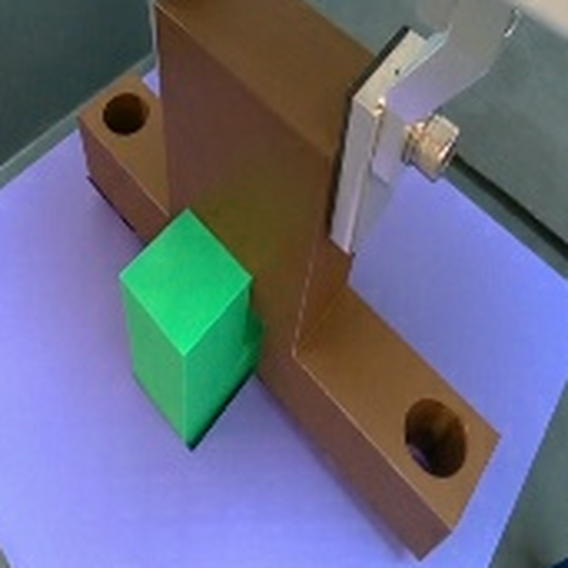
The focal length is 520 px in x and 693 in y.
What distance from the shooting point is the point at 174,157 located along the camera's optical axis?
6.40 inches

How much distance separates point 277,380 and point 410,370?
46 millimetres

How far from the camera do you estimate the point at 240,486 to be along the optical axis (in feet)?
0.632

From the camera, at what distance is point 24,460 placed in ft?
0.599

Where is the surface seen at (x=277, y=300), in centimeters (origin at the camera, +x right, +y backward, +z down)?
(-0.2, -16.1, 0.4)

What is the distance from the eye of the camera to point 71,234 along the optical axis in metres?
0.225

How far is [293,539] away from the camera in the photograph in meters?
0.188

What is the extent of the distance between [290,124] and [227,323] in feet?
0.215

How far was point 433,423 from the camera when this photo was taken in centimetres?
18.1

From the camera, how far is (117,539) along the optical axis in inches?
6.99

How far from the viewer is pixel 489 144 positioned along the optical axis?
0.343 metres

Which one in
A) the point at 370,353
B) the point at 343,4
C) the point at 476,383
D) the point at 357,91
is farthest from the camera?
the point at 343,4

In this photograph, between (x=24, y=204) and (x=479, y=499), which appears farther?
(x=24, y=204)

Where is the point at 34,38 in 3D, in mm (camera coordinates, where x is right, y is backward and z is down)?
(-149, -290, -110)

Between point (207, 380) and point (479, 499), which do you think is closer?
point (207, 380)

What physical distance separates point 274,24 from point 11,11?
21.9 cm

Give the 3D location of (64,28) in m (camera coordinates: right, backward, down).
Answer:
(-0.136, -0.303, -0.119)

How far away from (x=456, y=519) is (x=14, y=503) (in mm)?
144

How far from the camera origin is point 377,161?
0.362ft

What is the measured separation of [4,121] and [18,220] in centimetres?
9.9

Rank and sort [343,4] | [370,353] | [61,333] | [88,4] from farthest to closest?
1. [343,4]
2. [88,4]
3. [61,333]
4. [370,353]
